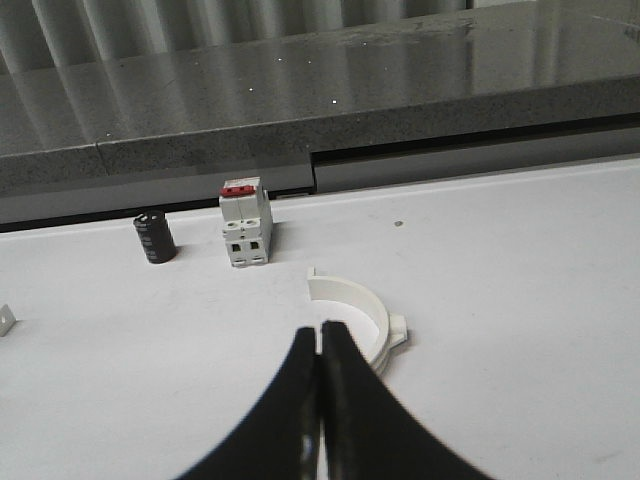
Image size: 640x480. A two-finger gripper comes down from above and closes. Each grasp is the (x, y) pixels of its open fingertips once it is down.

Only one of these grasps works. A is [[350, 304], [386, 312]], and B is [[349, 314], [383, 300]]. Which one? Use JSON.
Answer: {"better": "B", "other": "finger_hits_object"}

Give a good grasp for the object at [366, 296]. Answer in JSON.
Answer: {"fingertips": [[351, 315], [384, 301]]}

